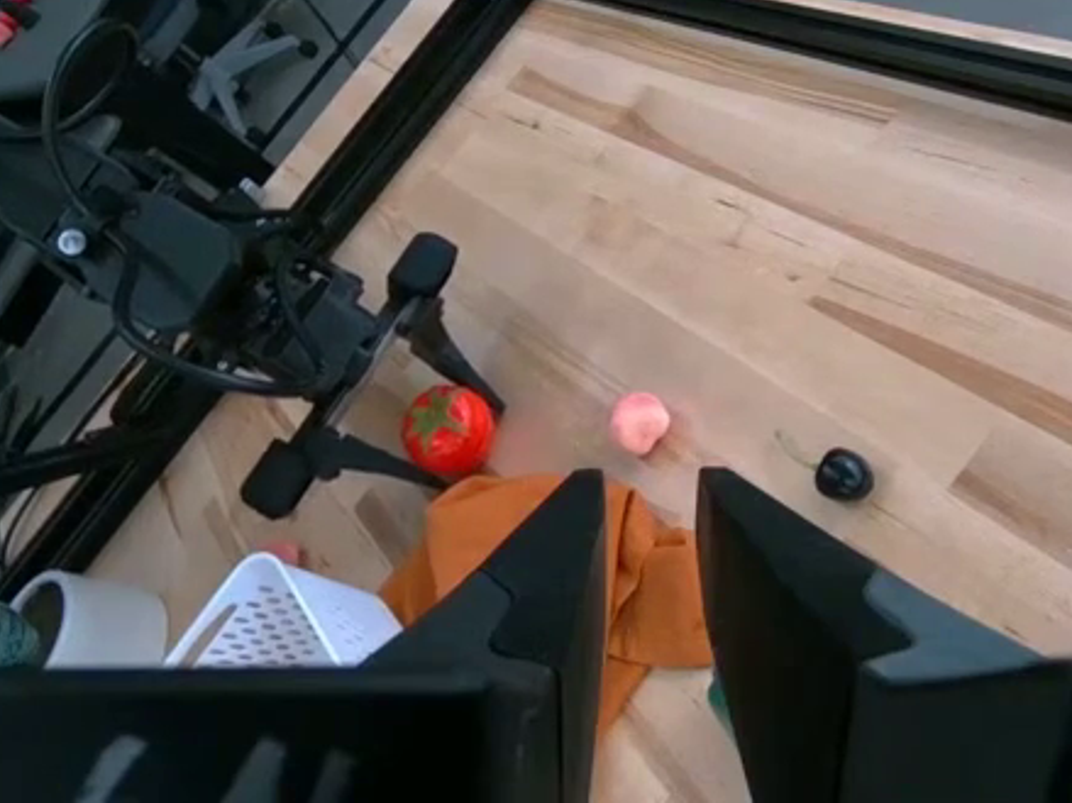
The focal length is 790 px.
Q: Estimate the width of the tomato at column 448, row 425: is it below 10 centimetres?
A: yes
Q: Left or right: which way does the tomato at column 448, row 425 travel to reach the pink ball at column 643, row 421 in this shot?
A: right
